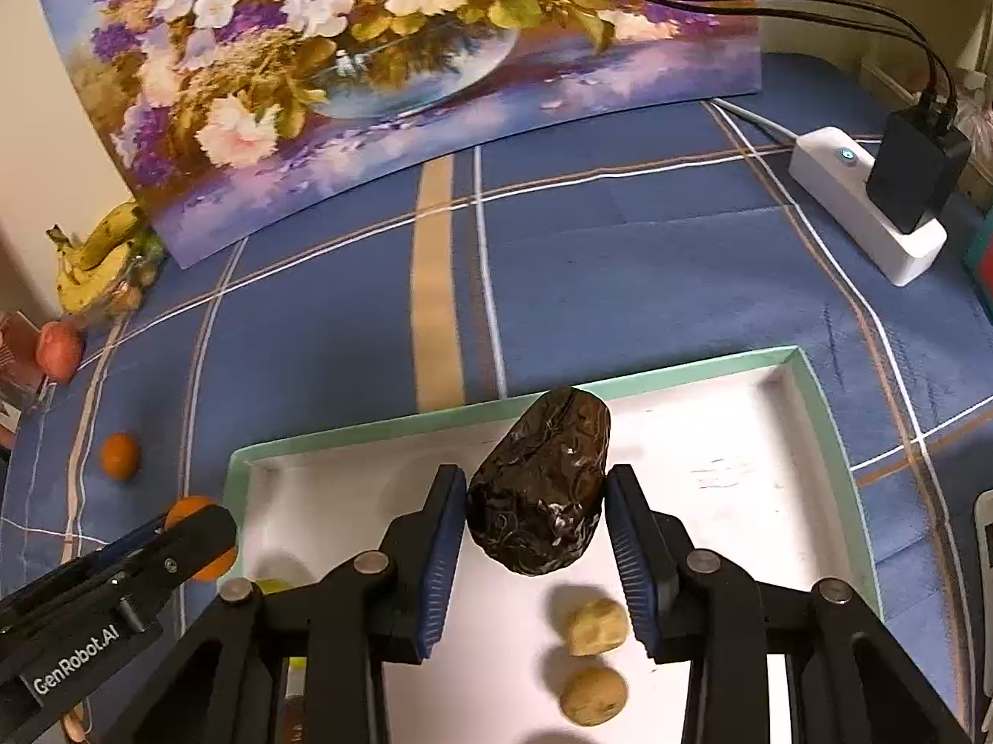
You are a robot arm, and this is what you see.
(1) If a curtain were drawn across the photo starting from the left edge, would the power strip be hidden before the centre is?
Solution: No
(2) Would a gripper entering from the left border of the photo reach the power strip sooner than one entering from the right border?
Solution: No
